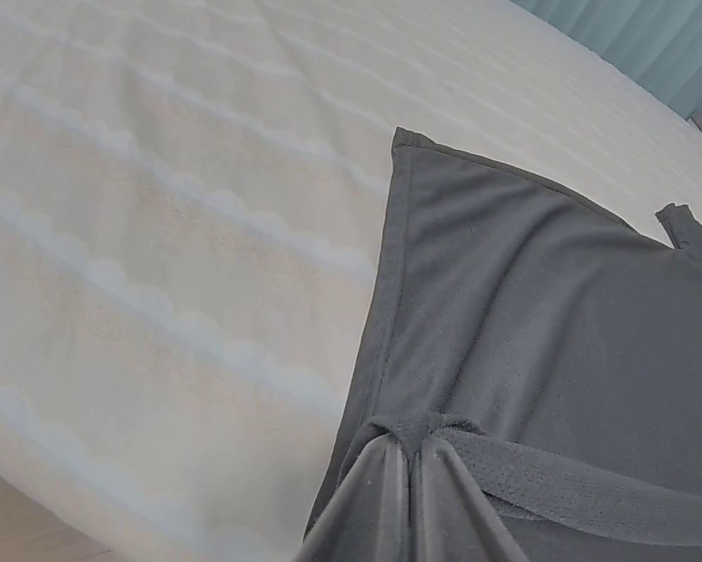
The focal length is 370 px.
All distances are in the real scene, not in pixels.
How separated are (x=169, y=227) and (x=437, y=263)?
0.536 ft

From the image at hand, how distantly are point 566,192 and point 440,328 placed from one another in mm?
239

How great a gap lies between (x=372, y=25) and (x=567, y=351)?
455 millimetres

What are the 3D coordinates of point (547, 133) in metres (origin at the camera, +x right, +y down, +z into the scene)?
(0.249, -0.189, 0.407)

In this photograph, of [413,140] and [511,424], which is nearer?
[511,424]

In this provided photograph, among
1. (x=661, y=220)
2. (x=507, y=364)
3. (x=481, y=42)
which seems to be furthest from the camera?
(x=481, y=42)

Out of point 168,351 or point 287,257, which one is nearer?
point 168,351

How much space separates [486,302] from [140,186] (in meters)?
0.227

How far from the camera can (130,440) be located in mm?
143

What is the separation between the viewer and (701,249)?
374 millimetres

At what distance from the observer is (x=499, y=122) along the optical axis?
1.240 ft

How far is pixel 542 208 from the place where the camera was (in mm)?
299

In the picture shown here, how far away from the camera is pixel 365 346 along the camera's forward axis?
19.3cm

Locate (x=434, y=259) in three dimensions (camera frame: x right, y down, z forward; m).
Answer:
(0.054, -0.014, 0.235)

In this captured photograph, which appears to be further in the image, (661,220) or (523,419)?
(661,220)

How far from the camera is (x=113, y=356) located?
0.156 meters

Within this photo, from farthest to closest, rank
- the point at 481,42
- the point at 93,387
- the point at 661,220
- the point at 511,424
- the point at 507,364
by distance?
the point at 481,42 > the point at 661,220 > the point at 507,364 > the point at 511,424 > the point at 93,387

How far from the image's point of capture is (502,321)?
0.736 feet

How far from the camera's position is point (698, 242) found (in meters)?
0.379

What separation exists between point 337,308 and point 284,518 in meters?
0.107

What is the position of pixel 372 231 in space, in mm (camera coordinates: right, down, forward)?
(14, -32, 238)

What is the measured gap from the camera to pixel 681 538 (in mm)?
157

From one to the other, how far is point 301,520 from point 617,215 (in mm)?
431
